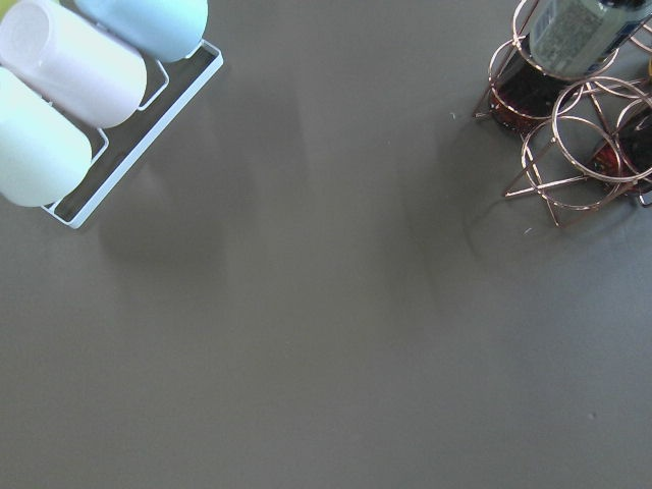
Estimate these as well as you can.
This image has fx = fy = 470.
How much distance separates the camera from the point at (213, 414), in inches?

16.9

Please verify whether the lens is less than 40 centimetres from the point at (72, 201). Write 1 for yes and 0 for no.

0

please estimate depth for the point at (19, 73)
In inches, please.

13.3

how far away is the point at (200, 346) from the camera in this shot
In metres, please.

0.452

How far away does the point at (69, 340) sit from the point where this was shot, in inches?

17.9

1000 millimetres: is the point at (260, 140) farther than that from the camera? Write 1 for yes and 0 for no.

0

